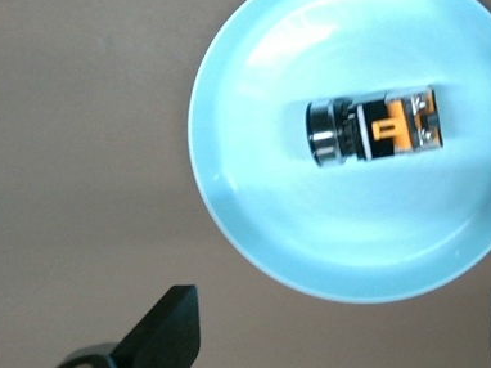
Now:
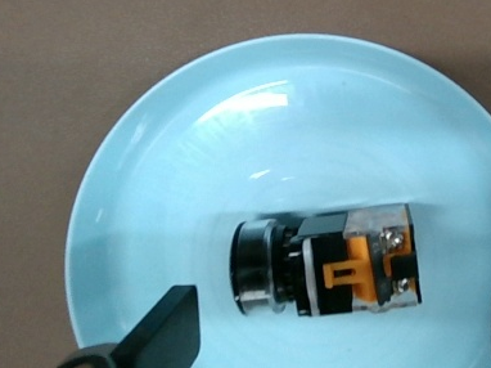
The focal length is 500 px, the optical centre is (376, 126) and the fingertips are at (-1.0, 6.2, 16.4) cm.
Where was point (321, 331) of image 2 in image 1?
[373, 172]
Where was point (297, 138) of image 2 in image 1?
[346, 40]
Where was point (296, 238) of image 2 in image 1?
[351, 106]
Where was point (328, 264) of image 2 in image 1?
[375, 122]
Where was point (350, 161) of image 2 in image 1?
[386, 54]
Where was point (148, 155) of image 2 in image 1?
[237, 61]
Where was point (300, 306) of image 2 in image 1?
[358, 154]
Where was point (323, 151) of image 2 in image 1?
[366, 48]
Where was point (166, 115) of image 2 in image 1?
[248, 30]
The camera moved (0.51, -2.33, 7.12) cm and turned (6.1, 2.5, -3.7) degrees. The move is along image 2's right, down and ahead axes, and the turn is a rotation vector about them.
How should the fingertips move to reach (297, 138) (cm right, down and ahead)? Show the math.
In image 1: (346, 40)
Lens distortion: small
Without the rotation = (346, 40) rotated by (-6.1, -2.5, 3.7) degrees = (328, 91)
Parallax in y = 91 - 138 = -47 px
Pixels from centre = 91 - 126 = -35 px
Depth = (focal length × move down - pixels from centre × move ahead) / parallax = (500 × (-2.33) - (-35) × 7.12) / (-47) = (-1165 - (-249.2)) / (-47) = -915.8 / (-47) = 19.5 cm
Right of the camera = (x - centre x) × depth / focal length = (297 - 376) × 19.5 / 500 = -3.1 cm
Down from the camera = (y - centre y) × depth / focal length = (138 - 126) × 19.5 / 500 = 0.5 cm
From the fingertips = (right, down, depth) - fingertips = (-3.1, 0.5, 19.5) - (-1.0, 6.2, 16.4) = (-2.1, -5.7, 3.1) cm
Would closing now pinch that exact spot? no
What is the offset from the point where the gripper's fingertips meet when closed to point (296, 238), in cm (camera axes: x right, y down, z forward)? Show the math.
In image 1: (351, 106)
Lens distortion: small
Without the rotation = (351, 106) rotated by (-6.1, -2.5, 3.7) degrees = (329, 157)
Parallax in y = 157 - 238 = -81 px
Pixels from centre = 157 - 126 = 31 px
Depth = (focal length × move down - pixels from centre × move ahead) / parallax = (500 × (-2.33) - 31 × 7.12) / (-81) = (-1165 - 220.72) / (-81) = -1385.72 / (-81) = 17.1 cm
Right of the camera = (x - centre x) × depth / focal length = (296 - 376) × 17.1 / 500 = -2.7 cm
Down from the camera = (y - centre y) × depth / focal length = (238 - 126) × 17.1 / 500 = 3.8 cm
From the fingertips = (right, down, depth) - fingertips = (-2.7, 3.8, 17.1) - (-1.0, 6.2, 16.4) = (-1.7, -2.4, 0.7) cm
Would closing now pinch that exact spot? no
